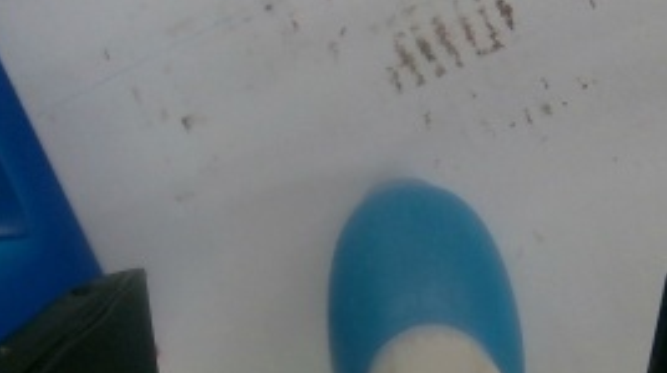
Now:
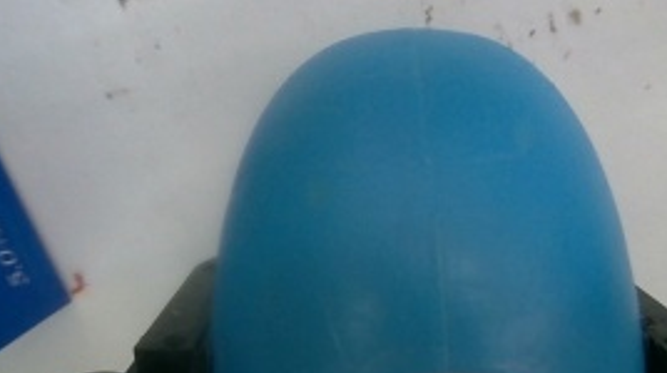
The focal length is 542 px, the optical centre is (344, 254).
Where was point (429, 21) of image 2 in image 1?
[428, 123]
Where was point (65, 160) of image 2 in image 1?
[145, 252]
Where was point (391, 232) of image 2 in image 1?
[389, 291]
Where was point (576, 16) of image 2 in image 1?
[547, 109]
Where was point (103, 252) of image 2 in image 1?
[174, 325]
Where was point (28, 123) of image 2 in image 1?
[116, 224]
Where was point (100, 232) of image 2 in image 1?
[172, 308]
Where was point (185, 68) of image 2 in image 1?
[237, 174]
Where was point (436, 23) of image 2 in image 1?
[434, 124]
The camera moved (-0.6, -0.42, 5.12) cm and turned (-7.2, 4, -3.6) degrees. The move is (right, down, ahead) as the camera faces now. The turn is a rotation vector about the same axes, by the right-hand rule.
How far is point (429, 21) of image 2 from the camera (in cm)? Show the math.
Same point in image 1: (428, 123)
Lens distortion: small
Without the rotation = (428, 123) rotated by (7.2, -4, 3.6) degrees = (403, 54)
Parallax in y = 54 - 21 = 33 px
Pixels from centre = 54 - 254 = -200 px
Depth = (focal length · move down - pixels from centre · move ahead) / parallax = (542 · (-0.42) - (-200) · 5.12) / 33 = (-227.64 - (-1024)) / 33 = 796.36 / 33 = 24.1 cm
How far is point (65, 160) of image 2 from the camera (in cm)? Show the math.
Same point in image 1: (145, 252)
Lens distortion: small
Without the rotation = (145, 252) rotated by (7.2, -4, 3.6) degrees = (101, 168)
Parallax in x = 101 - 65 = 36 px
Pixels from centre = 101 - 344 = -243 px
Depth = (focal length · move right - pixels from centre · move ahead) / parallax = (542 · (-0.6) - (-243) · 5.12) / 36 = (-325.2 - (-1244.16)) / 36 = 918.96 / 36 = 25.5 cm
